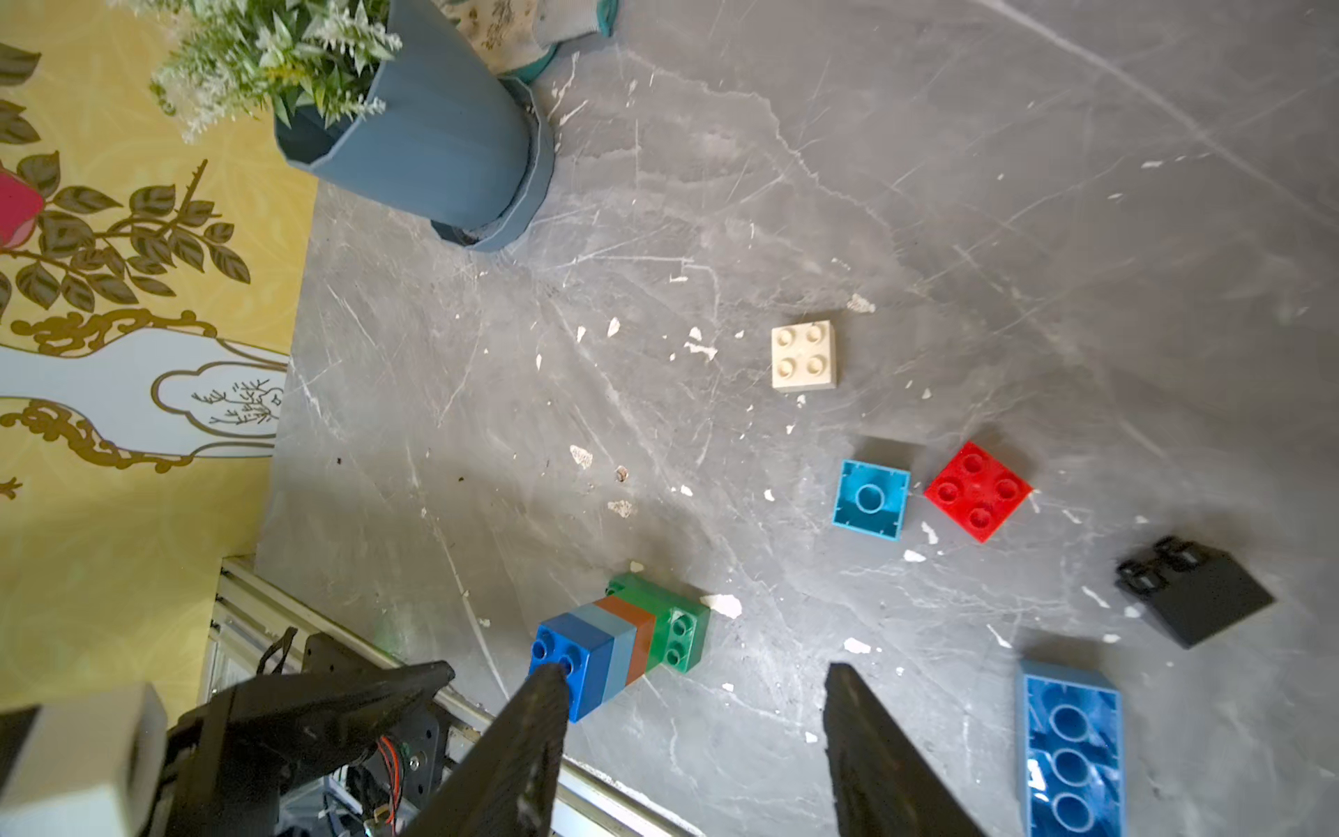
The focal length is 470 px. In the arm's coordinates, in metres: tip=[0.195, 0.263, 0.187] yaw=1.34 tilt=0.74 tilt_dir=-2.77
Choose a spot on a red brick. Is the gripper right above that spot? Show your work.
Red brick: at (979, 492)
Where the gripper would land: (840, 562)
Error right in the picture ~ 0.064 m
Error up in the picture ~ 0.037 m
Picture right, in the arm's axes = (cos(yaw), sin(yaw)) = (cos(1.34), sin(1.34)) = (0.229, 0.973)
Picture up, in the arm's axes = (-sin(yaw), cos(yaw)) = (-0.973, 0.229)
Move = error right * picture right + error up * picture up = 0.064 * (0.229, 0.973) + 0.037 * (-0.973, 0.229) = (-0.021, 0.071) m
Target = tip + move = (0.195, 0.263) + (-0.021, 0.071) = (0.174, 0.334) m
Length of the move = sqrt((-0.021)**2 + 0.071**2) = 0.074 m
Lined up (within 0.02 m)? 0.074 >= 0.02, so no
